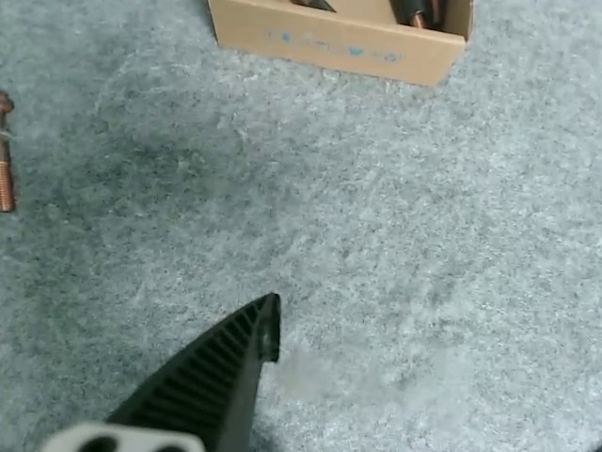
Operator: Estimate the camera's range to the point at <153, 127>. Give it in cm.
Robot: Around 27.2 centimeters.
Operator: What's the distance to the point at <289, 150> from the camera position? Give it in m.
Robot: Its depth is about 0.278 meters.
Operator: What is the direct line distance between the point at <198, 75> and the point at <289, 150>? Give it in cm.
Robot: Best guess: 7.8 centimeters.
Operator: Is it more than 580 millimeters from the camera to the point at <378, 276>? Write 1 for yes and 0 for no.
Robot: 0
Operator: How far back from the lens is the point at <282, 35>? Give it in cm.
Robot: Estimated at 26.2 centimeters.
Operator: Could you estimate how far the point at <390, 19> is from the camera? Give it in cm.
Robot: The point at <390, 19> sits about 30.2 centimeters away.
